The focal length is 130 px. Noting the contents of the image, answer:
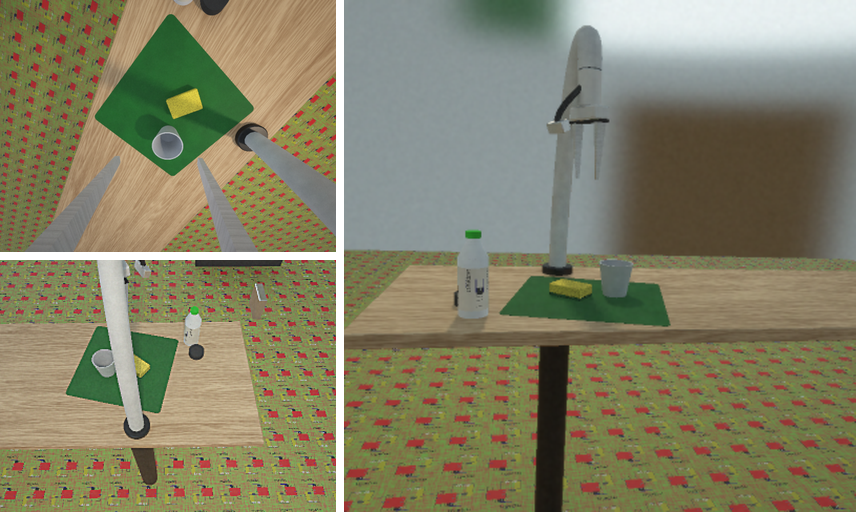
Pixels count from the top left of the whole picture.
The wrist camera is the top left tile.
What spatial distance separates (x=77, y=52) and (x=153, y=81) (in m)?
1.099

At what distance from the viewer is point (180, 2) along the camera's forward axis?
282mm

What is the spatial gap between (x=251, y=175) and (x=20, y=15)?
255.1 centimetres

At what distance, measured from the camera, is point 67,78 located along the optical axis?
1117mm

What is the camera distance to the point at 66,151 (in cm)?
139.5

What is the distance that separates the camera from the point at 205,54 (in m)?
0.325

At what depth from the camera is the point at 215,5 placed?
10.62 inches

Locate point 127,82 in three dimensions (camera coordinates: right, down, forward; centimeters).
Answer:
(-11.4, -12.3, 35.5)

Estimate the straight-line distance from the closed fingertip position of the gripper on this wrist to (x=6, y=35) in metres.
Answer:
1.735

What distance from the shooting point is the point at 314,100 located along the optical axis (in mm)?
1128

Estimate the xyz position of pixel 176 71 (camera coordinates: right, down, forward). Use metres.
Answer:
(0.023, -0.147, 0.341)

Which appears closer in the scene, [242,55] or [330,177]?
[242,55]

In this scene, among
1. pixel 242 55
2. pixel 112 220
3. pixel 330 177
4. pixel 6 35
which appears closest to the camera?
pixel 242 55

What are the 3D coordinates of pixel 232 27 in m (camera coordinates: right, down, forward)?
(0.154, -0.237, 0.303)

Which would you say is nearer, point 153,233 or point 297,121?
point 153,233

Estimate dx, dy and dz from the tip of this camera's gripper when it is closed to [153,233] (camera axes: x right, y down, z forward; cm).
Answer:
(-6.3, 48.4, 49.2)

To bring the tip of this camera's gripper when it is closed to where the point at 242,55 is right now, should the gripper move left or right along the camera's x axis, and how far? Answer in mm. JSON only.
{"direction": "right", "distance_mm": 198}

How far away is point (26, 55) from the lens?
1.059 m

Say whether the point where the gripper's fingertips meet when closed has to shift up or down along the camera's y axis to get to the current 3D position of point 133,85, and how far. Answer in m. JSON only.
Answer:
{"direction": "up", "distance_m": 0.143}

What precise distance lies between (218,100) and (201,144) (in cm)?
15.0

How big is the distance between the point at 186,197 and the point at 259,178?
140.2 cm

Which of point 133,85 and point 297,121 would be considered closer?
point 133,85

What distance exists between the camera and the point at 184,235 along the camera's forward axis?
1.883 m

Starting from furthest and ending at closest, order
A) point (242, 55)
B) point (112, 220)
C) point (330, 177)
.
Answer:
point (330, 177)
point (112, 220)
point (242, 55)

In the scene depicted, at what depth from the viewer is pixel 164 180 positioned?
48.2 cm

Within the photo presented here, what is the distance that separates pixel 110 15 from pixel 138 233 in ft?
4.631

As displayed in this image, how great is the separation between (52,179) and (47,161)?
0.898ft
